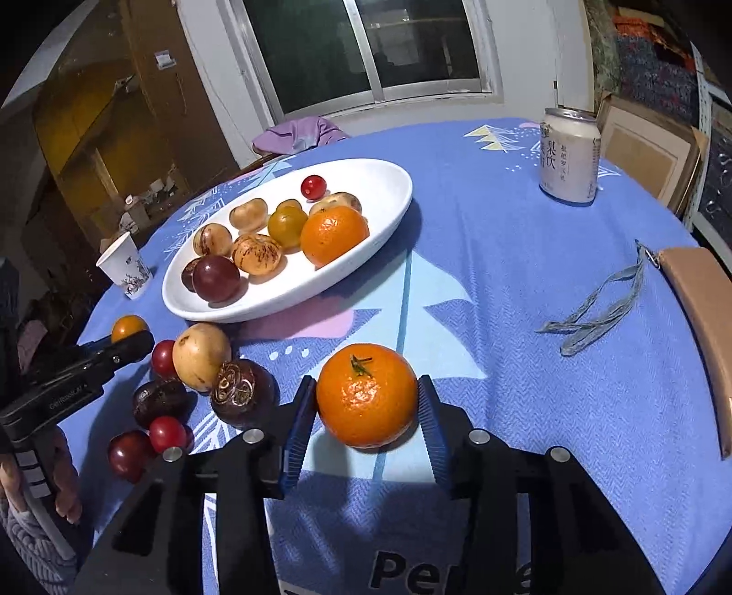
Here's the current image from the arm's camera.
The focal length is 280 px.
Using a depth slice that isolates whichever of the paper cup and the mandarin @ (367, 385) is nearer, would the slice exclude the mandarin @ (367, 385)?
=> no
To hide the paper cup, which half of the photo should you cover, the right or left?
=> left
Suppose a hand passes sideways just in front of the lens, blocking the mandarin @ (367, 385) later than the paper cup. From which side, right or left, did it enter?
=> left
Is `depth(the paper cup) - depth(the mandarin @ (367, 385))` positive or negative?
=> positive
